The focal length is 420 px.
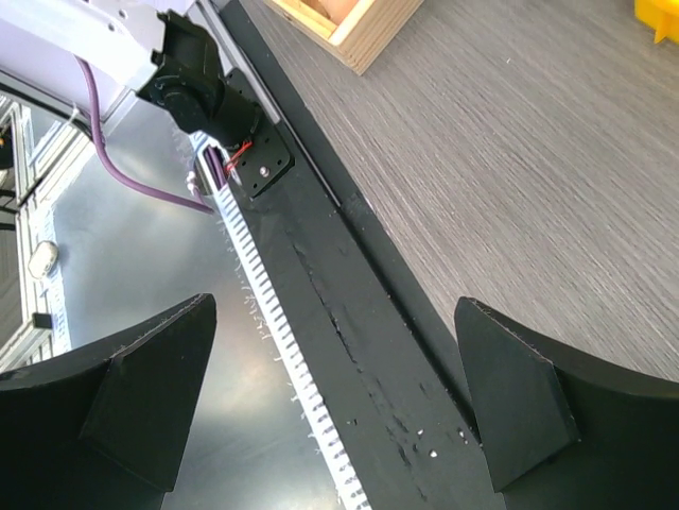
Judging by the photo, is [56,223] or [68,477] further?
[56,223]

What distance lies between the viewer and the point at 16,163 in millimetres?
915

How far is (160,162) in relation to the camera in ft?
1.991

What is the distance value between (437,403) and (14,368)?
734 mm

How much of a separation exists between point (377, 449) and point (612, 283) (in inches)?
8.58

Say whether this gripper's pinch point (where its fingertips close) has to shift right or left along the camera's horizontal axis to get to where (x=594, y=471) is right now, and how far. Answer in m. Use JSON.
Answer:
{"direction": "right", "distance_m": 0.045}

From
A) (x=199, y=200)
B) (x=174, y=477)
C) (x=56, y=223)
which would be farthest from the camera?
(x=56, y=223)

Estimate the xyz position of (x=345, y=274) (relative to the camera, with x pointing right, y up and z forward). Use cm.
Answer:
(0.4, -1.9, 39.5)

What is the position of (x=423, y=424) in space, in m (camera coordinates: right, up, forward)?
(0.065, -0.133, 0.325)

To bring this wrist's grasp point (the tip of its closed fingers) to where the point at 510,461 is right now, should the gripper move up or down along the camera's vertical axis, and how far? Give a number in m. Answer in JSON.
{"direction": "down", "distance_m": 0.033}

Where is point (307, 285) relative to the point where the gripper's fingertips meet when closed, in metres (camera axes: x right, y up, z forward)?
(-0.031, -0.013, 0.266)

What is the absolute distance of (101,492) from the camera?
0.082 metres

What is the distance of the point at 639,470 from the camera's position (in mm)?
60

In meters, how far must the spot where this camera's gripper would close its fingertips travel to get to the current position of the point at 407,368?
0.215

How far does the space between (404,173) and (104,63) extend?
0.288 metres

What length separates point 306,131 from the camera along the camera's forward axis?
48.1 cm

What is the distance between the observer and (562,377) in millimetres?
78

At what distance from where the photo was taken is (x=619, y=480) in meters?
0.065

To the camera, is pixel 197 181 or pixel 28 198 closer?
pixel 197 181

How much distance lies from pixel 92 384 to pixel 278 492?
359mm

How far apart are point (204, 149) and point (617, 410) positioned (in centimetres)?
57.1

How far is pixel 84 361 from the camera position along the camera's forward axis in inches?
3.29

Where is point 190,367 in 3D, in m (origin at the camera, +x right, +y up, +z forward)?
(-0.045, -0.034, 0.124)

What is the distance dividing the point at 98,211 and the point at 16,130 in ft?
1.706

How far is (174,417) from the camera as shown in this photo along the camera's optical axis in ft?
0.372

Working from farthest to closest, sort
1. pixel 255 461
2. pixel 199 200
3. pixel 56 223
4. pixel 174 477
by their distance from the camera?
pixel 56 223 → pixel 199 200 → pixel 255 461 → pixel 174 477

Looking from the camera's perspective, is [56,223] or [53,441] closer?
[53,441]
